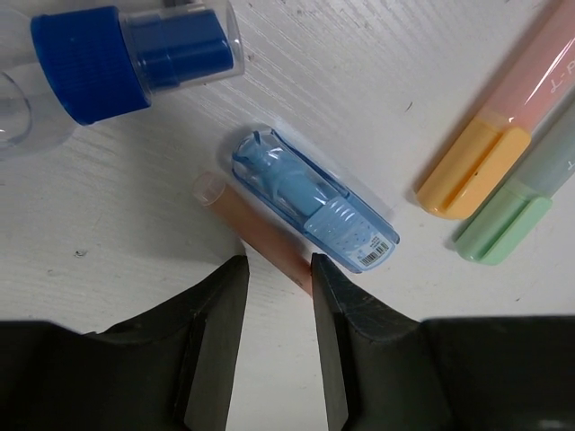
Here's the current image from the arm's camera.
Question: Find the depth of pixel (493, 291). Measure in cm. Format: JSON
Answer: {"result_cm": 22.8}

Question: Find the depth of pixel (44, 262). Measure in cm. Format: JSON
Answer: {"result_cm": 12.4}

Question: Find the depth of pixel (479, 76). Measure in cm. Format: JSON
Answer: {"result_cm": 12.6}

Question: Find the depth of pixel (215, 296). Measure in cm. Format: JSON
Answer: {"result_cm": 9.6}

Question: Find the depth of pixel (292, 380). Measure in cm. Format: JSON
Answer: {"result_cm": 22.7}

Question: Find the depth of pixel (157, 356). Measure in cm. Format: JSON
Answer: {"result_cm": 5.5}

